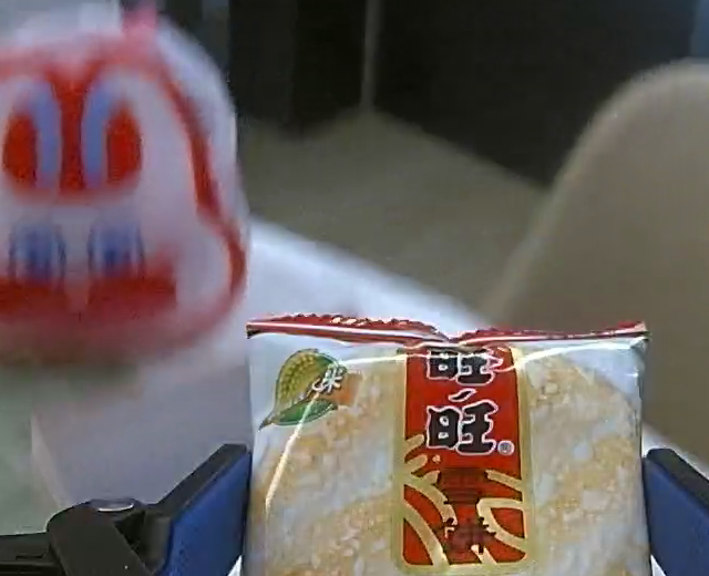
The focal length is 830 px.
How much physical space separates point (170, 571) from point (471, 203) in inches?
87.29

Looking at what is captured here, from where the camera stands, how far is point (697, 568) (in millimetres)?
102

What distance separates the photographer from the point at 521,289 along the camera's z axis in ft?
2.826

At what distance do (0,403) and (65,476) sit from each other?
109mm

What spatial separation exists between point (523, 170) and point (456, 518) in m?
2.324

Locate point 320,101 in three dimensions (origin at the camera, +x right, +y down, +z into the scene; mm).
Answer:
(-110, -578, 2542)

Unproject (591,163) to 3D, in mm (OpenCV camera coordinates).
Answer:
(237, -126, 807)

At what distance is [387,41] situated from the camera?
2.519 meters

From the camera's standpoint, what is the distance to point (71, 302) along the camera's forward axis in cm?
49.9

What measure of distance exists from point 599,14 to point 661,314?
4.682 ft

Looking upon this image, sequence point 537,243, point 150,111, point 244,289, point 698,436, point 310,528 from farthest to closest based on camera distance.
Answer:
point 537,243
point 698,436
point 244,289
point 150,111
point 310,528

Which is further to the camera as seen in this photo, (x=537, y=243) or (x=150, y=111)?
(x=537, y=243)

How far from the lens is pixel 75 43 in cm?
44.3

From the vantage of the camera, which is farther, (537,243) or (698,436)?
(537,243)

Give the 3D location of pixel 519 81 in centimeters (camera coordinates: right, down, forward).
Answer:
(45.2, -57.6, 223.4)

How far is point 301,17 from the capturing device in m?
2.326

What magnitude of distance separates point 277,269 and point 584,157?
374 millimetres

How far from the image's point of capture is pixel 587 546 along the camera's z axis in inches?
4.42

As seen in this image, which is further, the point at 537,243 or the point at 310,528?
the point at 537,243

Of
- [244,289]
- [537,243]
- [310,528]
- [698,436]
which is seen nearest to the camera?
[310,528]

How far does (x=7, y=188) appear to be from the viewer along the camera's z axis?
45.9 centimetres

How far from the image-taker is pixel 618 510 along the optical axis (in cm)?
11.6

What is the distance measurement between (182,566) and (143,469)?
369 millimetres
